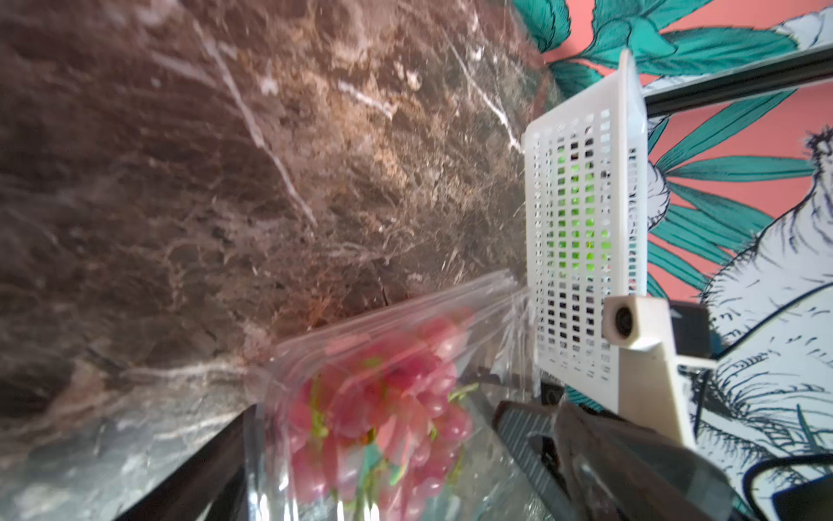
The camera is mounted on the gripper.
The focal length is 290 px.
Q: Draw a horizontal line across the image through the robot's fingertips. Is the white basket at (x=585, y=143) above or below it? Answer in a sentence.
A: In the image, the white basket at (x=585, y=143) is above the robot's fingertips.
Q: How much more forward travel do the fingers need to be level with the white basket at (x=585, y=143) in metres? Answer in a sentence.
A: The gripper's remaining advance to be level with the white basket is 0.241 m.
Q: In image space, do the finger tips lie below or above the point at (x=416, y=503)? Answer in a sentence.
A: In the image, the finger tips are above the point at (x=416, y=503).
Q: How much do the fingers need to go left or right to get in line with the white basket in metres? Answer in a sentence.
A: Centering the tool tip on the white basket calls for a sideways translation of 0.176 m right.
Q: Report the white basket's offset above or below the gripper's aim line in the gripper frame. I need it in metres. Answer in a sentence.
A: The gripper-frame vertical offset from the gripper line to the white basket comes out to 0.047 m up.
